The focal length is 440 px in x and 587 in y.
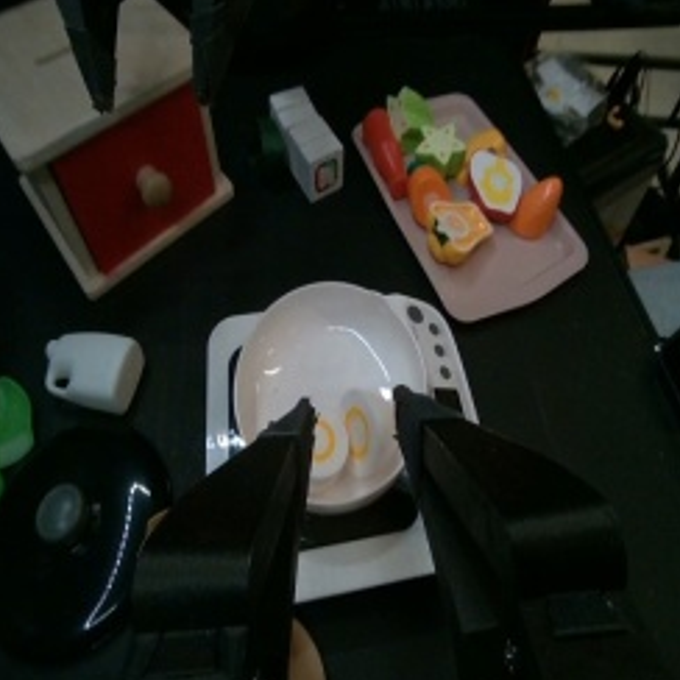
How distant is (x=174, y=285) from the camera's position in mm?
381

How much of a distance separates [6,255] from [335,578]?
0.37 metres

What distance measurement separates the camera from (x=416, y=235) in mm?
406

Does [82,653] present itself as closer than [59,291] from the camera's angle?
Yes

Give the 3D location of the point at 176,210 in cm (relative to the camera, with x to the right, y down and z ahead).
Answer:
(-14.8, -8.9, 39.9)

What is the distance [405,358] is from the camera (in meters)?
0.28

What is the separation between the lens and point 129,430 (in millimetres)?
310

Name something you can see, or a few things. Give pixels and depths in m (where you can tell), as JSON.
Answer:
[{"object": "white scale", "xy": [425, 333], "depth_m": 0.335}, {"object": "white pan", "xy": [280, 366], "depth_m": 0.293}, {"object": "red box", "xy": [137, 182], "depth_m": 0.358}, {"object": "egg hal", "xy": [338, 450]}]

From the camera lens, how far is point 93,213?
1.128 ft

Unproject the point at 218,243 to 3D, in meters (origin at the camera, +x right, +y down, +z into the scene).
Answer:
(-0.111, -0.066, 0.404)

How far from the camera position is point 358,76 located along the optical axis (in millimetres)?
526

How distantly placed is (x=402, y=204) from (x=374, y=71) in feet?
0.60

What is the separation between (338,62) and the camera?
0.54 metres

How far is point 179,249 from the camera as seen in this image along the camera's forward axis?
15.76 inches

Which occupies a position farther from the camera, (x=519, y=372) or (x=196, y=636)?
(x=519, y=372)

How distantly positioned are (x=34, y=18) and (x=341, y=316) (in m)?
0.33

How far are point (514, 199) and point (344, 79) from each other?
0.780 ft

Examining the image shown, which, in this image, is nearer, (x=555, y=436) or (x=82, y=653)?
(x=82, y=653)
